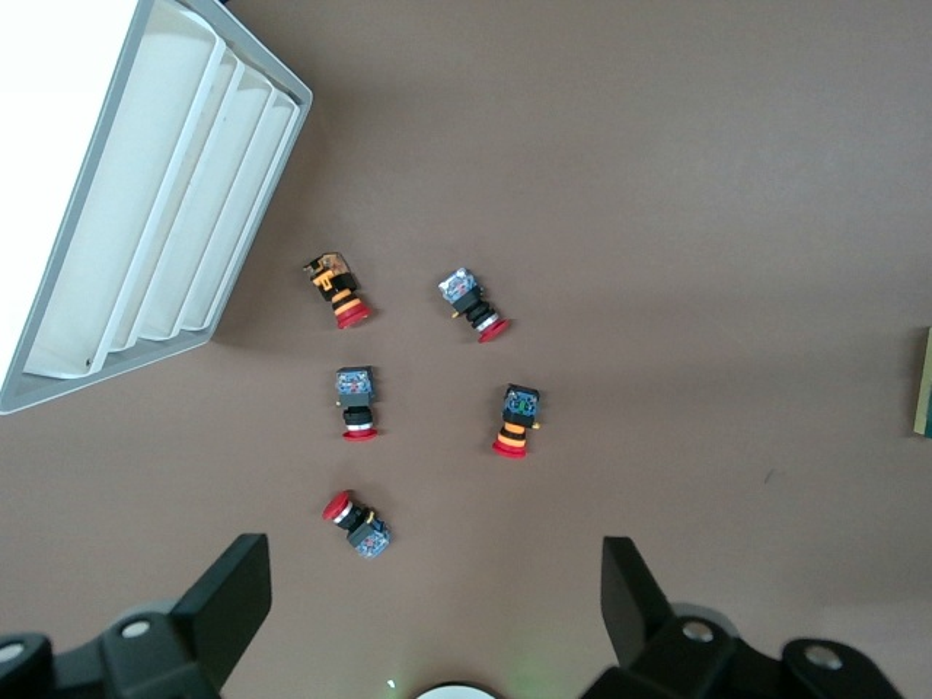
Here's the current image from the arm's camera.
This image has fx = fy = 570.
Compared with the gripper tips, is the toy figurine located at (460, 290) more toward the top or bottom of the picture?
Top
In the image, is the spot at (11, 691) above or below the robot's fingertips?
Below
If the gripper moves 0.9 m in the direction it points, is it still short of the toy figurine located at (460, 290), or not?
No
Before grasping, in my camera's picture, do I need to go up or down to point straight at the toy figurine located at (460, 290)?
Up
